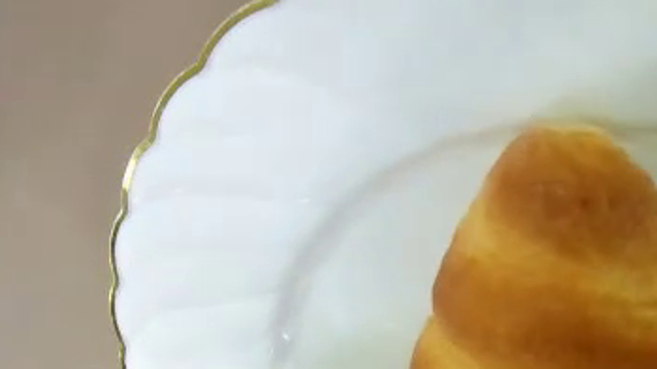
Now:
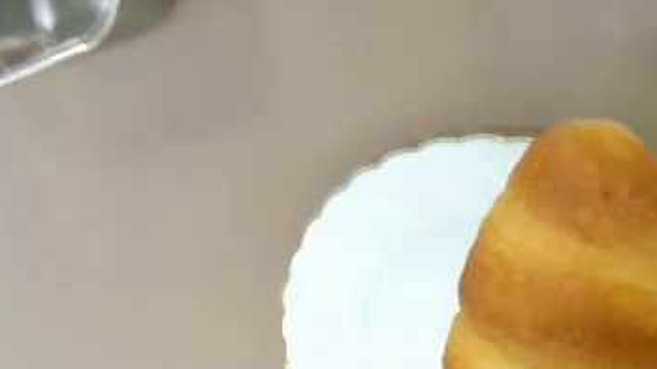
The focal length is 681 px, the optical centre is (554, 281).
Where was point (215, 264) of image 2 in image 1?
out of view
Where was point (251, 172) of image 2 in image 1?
[27, 242]
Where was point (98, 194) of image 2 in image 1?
out of view
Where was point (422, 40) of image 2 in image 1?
out of view
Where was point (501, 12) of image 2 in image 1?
out of view
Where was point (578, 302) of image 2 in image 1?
moved
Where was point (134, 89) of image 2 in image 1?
out of view
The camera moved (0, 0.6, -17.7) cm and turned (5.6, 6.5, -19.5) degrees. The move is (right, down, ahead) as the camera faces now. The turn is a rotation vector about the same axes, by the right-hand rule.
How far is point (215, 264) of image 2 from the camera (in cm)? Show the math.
Same point in image 1: out of view, so can't triangulate
Estimated depth: about 33.2 cm
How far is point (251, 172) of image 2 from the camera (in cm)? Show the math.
Same point in image 1: (27, 242)
Lens distortion: too large to triangulate
Estimated depth: about 30.7 cm
